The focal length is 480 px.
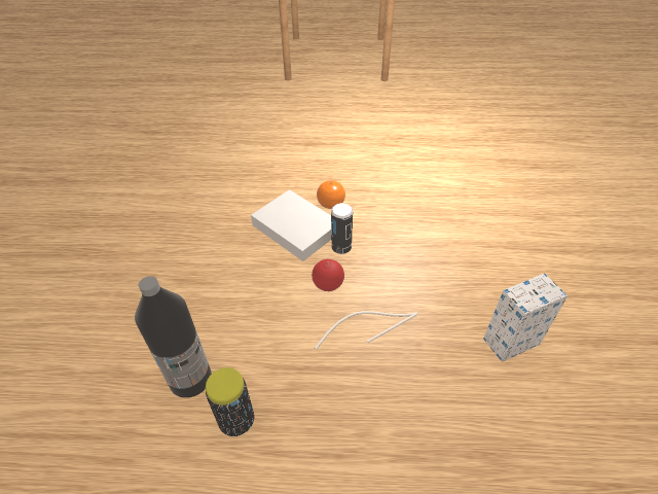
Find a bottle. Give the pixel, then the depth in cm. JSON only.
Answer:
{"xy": [172, 339], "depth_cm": 81.7}

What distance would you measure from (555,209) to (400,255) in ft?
1.60

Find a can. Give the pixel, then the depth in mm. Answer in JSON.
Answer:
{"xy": [341, 228], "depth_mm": 1161}

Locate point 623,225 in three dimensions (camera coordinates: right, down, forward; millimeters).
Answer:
(801, -57, 1295)

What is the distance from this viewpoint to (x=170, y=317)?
79.6 centimetres

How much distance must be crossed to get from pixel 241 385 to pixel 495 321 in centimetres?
52.9

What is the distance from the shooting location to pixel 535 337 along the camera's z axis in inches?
39.16

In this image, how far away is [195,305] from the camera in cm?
112.3

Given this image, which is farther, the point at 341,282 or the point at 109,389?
the point at 341,282

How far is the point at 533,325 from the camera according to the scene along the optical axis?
0.94 metres

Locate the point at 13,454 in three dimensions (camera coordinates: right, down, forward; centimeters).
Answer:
(-58.8, 38.6, 88.8)

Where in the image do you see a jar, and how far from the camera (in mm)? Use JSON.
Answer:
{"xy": [229, 401], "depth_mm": 810}

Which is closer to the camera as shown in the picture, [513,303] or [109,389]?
[513,303]

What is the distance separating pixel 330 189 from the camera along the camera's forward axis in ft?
4.26

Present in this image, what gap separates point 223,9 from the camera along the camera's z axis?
94.12 inches

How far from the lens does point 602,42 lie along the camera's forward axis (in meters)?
2.09

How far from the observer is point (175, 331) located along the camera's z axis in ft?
2.66

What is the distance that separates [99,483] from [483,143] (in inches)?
54.87

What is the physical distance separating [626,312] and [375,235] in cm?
61.7

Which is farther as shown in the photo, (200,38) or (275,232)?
(200,38)
